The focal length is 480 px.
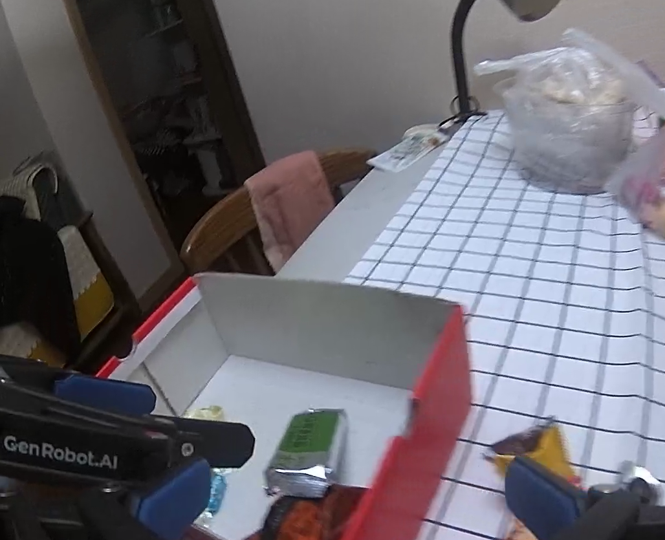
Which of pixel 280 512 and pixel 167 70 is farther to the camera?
pixel 167 70

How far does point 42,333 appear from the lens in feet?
5.134

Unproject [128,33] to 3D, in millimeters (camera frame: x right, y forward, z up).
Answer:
(-1483, 3001, 1775)

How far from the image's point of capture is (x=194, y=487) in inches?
4.29

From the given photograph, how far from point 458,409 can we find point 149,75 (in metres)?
3.640

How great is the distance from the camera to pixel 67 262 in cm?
169.9

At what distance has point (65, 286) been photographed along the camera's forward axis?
163.0cm

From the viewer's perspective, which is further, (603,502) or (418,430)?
(418,430)

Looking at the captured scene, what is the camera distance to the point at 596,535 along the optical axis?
0.205 feet

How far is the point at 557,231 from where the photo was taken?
0.578m

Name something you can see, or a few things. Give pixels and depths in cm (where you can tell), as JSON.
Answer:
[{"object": "yellow-brown packet", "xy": [532, 447]}, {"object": "green packet", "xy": [310, 447], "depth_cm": 32.9}, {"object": "checked tablecloth", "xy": [597, 309], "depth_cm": 44.1}, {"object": "red box", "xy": [436, 399], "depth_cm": 29.9}]

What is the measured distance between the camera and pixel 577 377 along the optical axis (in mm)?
378

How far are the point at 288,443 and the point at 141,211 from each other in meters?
2.076

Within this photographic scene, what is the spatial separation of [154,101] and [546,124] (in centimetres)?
343.4

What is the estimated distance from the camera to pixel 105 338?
6.128ft

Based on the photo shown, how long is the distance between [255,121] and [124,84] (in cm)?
262.4

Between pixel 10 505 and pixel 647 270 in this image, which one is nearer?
pixel 10 505

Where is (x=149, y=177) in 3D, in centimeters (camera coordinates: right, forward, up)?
(-132.8, 330.3, 70.6)
